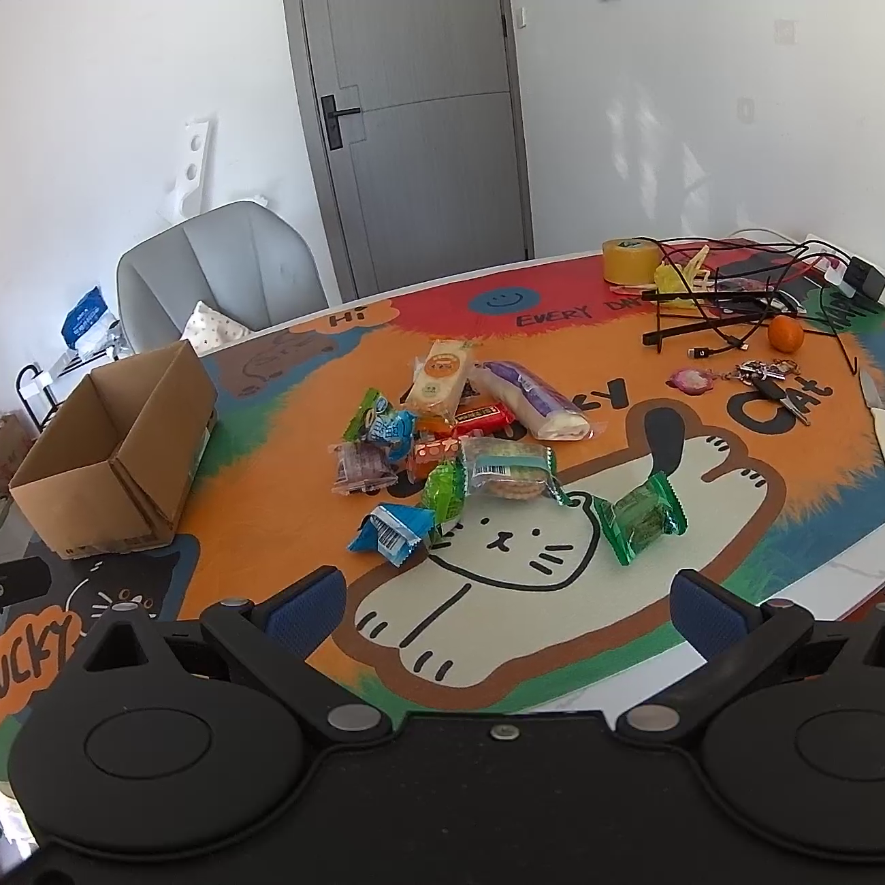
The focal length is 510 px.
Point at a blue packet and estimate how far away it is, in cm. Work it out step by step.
Pixel: (389, 535)
Edges: (384, 557), (403, 505)
Apparent size = √((403 − 384)² + (557 − 505)²) = 55 px
True size ≈ 3.6 cm
Depth = focal length × true size ÷ apparent size = 510 × 3.6 ÷ 55 = 33.4 cm
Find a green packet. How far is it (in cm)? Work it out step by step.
Pixel: (640, 521)
Edges: (604, 534), (678, 499)
Apparent size = √((678 − 604)² + (534 − 499)²) = 82 px
True size ≈ 5.3 cm
Depth = focal length × true size ÷ apparent size = 510 × 5.3 ÷ 82 = 33.0 cm
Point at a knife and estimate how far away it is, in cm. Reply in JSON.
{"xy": [879, 426], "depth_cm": 38.7}
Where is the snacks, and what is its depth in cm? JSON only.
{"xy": [459, 428], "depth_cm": 41.1}
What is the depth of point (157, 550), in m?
0.359
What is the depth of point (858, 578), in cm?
27.9
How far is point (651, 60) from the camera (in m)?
0.922
